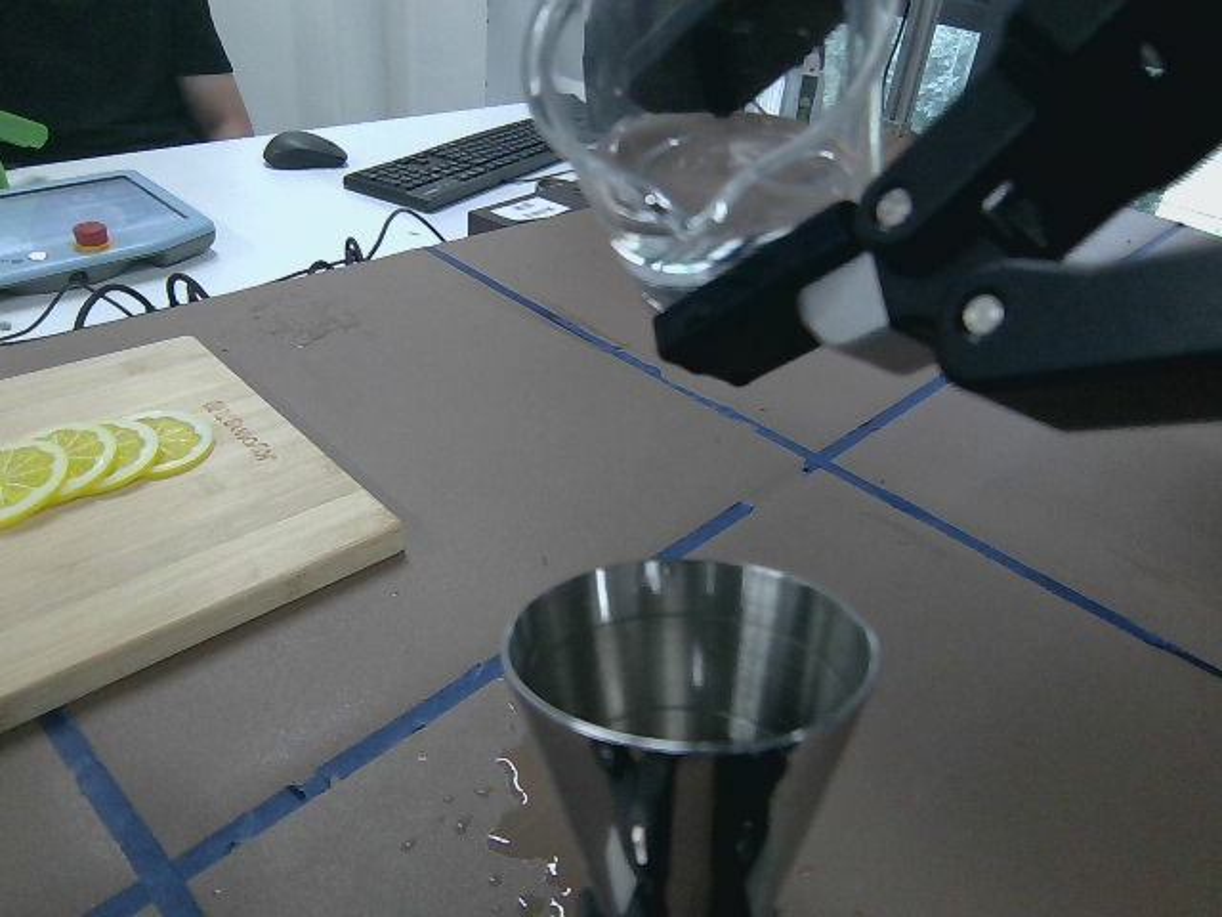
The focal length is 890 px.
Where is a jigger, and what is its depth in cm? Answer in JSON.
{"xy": [694, 692], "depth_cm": 14.5}
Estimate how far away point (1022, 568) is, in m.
0.47
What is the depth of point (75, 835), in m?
0.30
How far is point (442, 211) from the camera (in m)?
1.13
